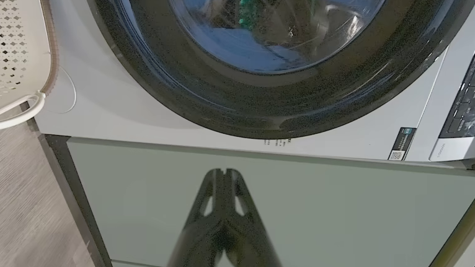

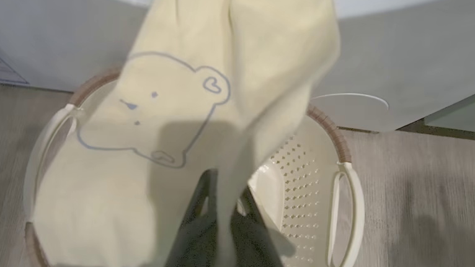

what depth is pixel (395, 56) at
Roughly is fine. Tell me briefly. The camera sees pixel (395, 56) at a depth of 28 centimetres.
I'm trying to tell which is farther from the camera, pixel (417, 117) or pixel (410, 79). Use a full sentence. Between pixel (417, 117) and pixel (410, 79), the greater distance from the camera belongs to pixel (417, 117).
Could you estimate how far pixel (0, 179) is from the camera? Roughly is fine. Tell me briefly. The range from the camera to pixel (0, 179) is 43 centimetres.
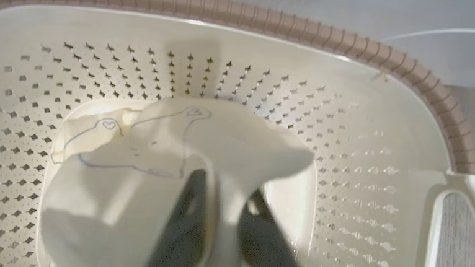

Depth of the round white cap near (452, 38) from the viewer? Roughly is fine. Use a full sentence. The camera is separated from the round white cap near (452, 38) by 20 centimetres.
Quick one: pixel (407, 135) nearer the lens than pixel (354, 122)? yep
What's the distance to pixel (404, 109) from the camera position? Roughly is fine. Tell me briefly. In camera coordinates, pixel (404, 109) has a depth of 15 centimetres.
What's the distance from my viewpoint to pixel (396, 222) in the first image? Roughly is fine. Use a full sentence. Pixel (396, 222) in the first image lies at roughly 59 centimetres from the camera.
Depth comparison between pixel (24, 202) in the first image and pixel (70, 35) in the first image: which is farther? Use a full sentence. Between pixel (24, 202) in the first image and pixel (70, 35) in the first image, the greater distance from the camera belongs to pixel (24, 202) in the first image.
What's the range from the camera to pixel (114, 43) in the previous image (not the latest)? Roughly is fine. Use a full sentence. Looking through the camera, pixel (114, 43) in the previous image (not the latest) is about 30 centimetres away.
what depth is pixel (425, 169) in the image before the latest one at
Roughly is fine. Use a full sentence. Pixel (425, 169) in the image before the latest one is at a depth of 51 centimetres.
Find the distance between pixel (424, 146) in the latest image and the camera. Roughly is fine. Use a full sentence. Along the camera's viewing axis, pixel (424, 146) in the latest image is 15 centimetres out.
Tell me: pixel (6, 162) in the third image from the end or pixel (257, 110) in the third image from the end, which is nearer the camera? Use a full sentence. Checking pixel (6, 162) in the third image from the end against pixel (257, 110) in the third image from the end, the one with less depth is pixel (257, 110) in the third image from the end.
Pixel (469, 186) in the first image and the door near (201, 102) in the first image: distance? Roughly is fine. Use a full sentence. Measured in 3D, the distance from pixel (469, 186) in the first image to the door near (201, 102) in the first image is 46 centimetres.
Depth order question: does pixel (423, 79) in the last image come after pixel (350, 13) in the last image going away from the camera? nope
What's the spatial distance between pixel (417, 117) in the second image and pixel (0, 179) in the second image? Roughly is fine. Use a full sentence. The Euclidean distance from pixel (417, 117) in the second image to pixel (0, 179) in the second image measures 60 centimetres.
